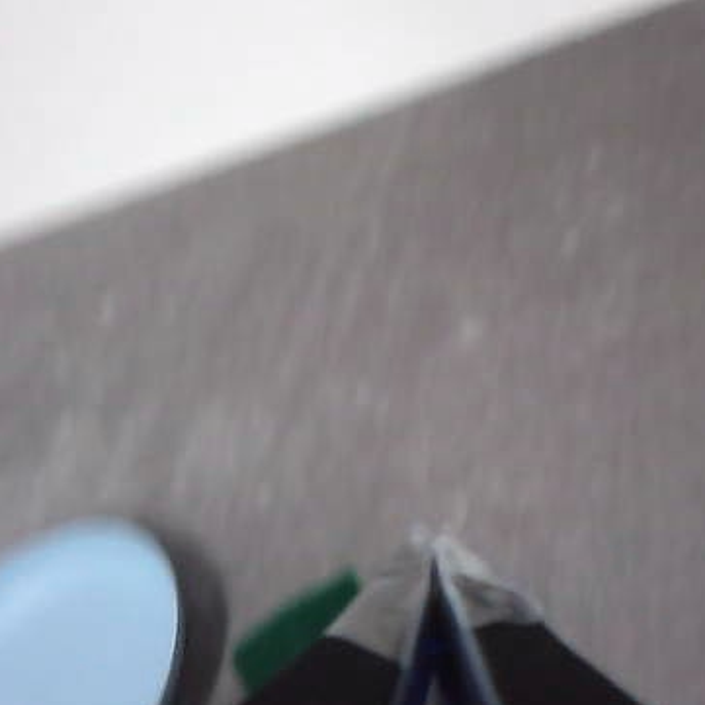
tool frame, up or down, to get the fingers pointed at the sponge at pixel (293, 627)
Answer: In gripper coordinates, the vertical direction toward the sponge at pixel (293, 627) is down.
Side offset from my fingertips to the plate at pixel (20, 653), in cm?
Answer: The off-center distance of the plate at pixel (20, 653) from the gripper centerline is 23.0cm to the left.
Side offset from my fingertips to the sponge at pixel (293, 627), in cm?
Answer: The off-center distance of the sponge at pixel (293, 627) from the gripper centerline is 6.2cm to the left.
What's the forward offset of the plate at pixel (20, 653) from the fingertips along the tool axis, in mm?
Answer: Moving straight along its axis, the tool tip reaches the level of the plate at pixel (20, 653) after 291mm.
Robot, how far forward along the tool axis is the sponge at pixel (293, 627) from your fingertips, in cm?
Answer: In the gripper's forward direction, the gap from the tips to the sponge at pixel (293, 627) measures 20.9cm.
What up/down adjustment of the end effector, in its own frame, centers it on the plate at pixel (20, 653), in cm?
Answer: The gripper's vertical error to the plate at pixel (20, 653), expressed in its own frame, is 24.5cm down.
